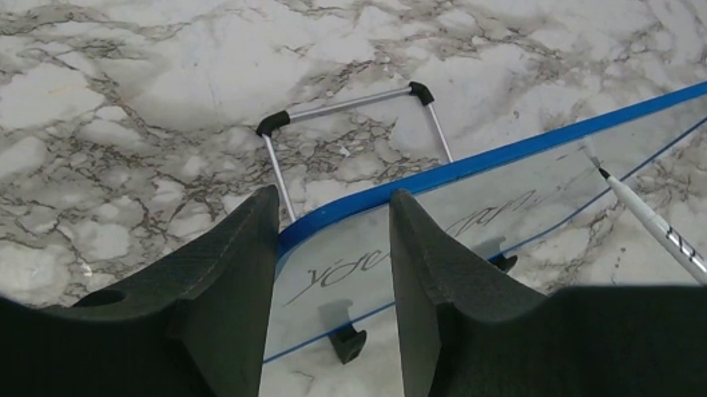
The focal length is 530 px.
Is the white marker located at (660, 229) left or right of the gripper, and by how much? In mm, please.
right 163mm
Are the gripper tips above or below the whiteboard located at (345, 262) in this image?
above
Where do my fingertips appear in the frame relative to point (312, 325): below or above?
above
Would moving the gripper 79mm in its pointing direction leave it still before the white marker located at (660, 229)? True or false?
false
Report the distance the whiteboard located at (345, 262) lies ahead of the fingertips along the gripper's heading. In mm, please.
approximately 7mm
